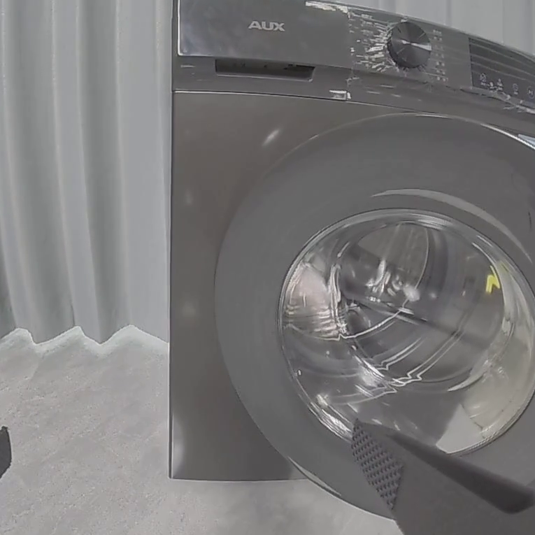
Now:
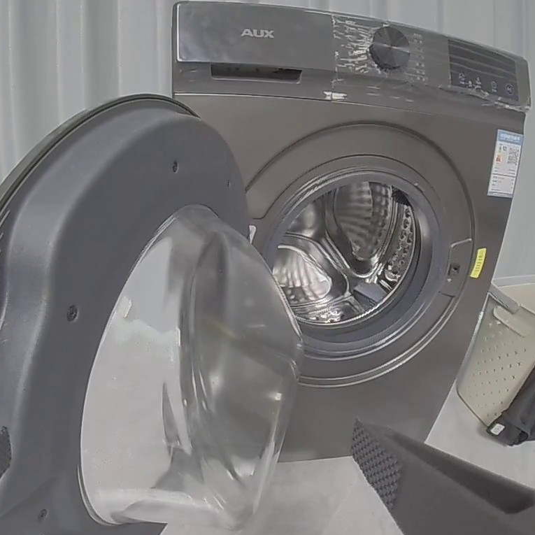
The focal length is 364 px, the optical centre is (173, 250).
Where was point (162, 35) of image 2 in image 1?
[162, 29]
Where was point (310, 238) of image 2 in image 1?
[320, 248]
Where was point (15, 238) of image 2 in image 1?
moved
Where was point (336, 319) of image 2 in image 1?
[341, 332]
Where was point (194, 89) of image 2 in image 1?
[194, 87]
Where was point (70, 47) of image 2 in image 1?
[66, 43]
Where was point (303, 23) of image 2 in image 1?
[316, 16]
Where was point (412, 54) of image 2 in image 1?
[432, 52]
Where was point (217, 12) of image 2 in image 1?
[221, 2]
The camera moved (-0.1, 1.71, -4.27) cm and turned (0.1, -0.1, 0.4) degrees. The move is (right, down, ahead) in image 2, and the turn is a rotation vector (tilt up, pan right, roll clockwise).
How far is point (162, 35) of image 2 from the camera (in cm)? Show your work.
Match in image 1: (162, 29)
Lens distortion: too large to triangulate
Estimated depth ≈ 87.1 cm
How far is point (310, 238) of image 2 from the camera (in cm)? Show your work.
Match in image 1: (320, 248)
Lens distortion: too large to triangulate
Estimated depth ≈ 78.6 cm
